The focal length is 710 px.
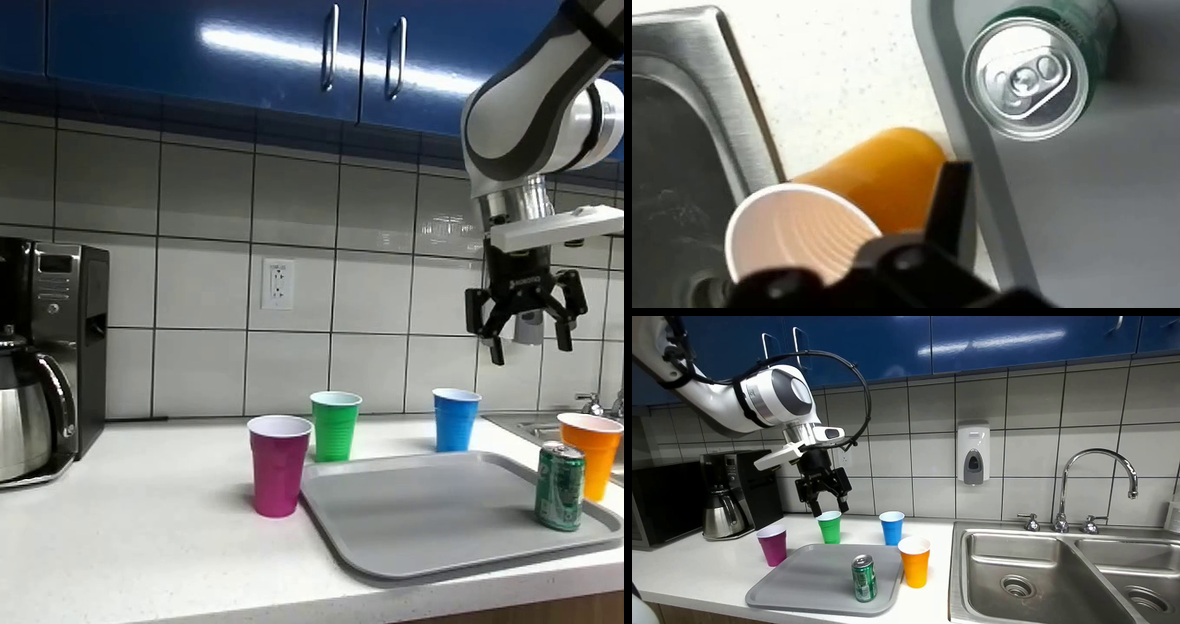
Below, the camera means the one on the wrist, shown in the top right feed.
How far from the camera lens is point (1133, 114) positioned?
1.260 feet

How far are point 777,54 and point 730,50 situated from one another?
0.103ft

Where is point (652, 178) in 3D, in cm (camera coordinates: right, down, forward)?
(-23.6, 2.2, 73.1)

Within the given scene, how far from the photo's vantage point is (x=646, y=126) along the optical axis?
705 mm

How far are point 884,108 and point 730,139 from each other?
117 mm

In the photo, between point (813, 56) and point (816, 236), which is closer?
point (816, 236)

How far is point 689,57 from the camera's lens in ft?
1.60

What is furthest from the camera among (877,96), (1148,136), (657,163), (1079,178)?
(657,163)

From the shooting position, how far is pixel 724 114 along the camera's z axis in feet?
1.63

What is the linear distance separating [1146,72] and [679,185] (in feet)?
1.62

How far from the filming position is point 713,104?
1.629ft

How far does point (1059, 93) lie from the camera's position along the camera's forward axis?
28.7 centimetres

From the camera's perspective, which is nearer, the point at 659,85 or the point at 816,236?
the point at 816,236

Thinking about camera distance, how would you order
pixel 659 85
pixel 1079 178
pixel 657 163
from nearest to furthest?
pixel 1079 178 < pixel 659 85 < pixel 657 163

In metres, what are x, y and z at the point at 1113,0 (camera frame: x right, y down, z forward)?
(0.110, -0.082, 0.363)

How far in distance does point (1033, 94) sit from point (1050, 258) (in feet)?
0.60

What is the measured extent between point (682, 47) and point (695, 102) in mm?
38

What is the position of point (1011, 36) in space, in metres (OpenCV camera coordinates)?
(0.043, -0.048, 0.286)

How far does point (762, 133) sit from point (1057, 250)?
0.21 m

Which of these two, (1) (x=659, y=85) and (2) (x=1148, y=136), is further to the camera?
(1) (x=659, y=85)

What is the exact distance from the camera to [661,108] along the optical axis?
0.69 meters

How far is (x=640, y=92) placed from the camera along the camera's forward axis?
0.69 meters

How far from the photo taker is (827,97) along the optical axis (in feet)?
1.51
